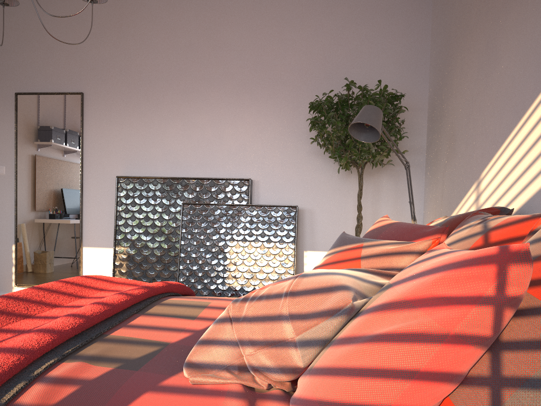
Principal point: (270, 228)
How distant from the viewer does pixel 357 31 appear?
402 cm

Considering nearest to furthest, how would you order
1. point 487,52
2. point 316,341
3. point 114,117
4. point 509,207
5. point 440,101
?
1. point 316,341
2. point 509,207
3. point 487,52
4. point 440,101
5. point 114,117

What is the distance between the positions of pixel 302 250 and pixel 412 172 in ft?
3.81

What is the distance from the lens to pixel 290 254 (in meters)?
3.97

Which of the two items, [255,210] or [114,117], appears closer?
[255,210]

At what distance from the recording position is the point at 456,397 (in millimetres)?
899

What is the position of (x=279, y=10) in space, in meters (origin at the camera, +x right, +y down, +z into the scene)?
(0.08, -1.91, 4.10)

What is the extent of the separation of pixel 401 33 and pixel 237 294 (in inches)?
103

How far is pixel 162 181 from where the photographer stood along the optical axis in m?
4.23

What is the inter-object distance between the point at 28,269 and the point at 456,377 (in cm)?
452

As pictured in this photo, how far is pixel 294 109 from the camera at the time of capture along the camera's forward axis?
13.5 ft

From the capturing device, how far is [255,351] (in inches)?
49.7

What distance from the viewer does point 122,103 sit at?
433 centimetres

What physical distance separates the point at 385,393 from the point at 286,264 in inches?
122

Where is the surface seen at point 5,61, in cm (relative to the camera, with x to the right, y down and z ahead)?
(-253, -159, 446)

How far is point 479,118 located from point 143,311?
6.56 feet

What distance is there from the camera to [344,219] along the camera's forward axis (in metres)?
4.11

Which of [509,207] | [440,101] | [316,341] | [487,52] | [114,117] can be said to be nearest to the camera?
[316,341]

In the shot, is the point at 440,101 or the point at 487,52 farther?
the point at 440,101

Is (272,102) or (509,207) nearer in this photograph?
(509,207)

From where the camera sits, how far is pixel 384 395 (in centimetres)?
87

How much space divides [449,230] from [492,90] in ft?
2.81

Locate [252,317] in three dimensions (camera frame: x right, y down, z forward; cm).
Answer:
(-5, 25, 130)
